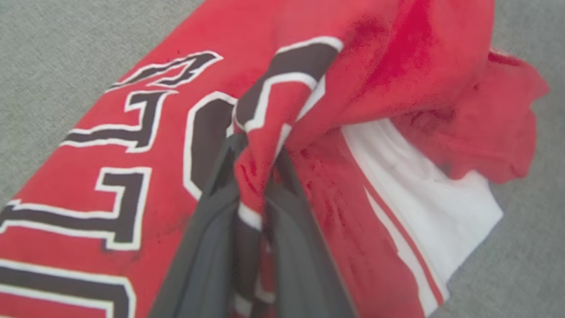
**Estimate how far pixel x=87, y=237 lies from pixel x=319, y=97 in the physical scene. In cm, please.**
8.8 centimetres

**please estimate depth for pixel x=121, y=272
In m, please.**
0.108 metres

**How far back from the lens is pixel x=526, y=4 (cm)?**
22.0 centimetres

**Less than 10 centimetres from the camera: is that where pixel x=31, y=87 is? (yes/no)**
no

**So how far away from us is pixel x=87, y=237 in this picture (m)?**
0.110 metres

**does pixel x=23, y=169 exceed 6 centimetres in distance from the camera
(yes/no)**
yes

